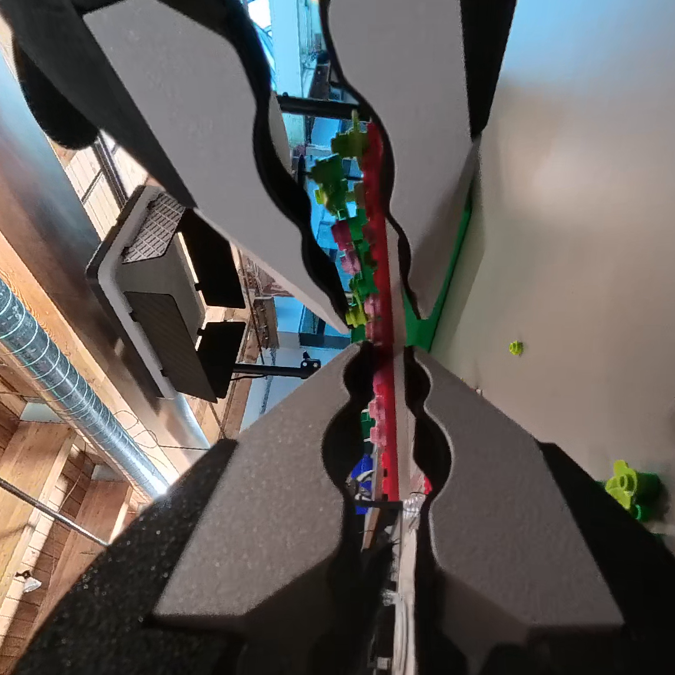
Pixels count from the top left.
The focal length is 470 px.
In this image, the depth of the long red plate seen at [385, 297] is roughly 5.6 in.
In this image, the depth of the beige table seen at [674, 199] is roughly 5.2 in.
In this image, the depth of pixel [502, 364] is roughly 10.9 in.
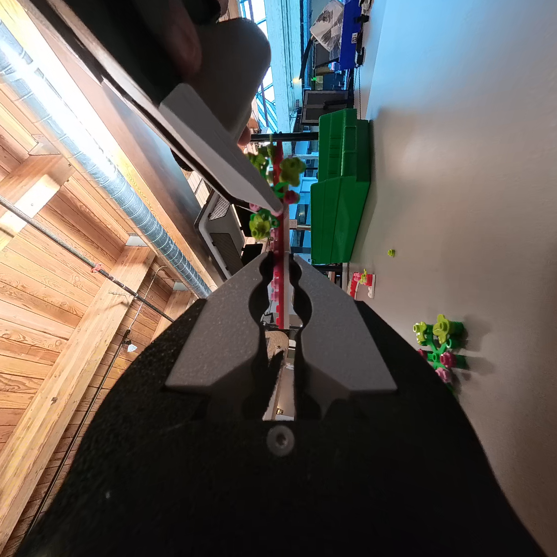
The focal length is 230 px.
In this image, the depth of pixel [173, 224] is roughly 123.2 in.
In this image, the depth of the red heart strip seen at [278, 280] is roughly 5.6 in.
In this image, the depth of pixel [529, 332] is roughly 3.1 in.
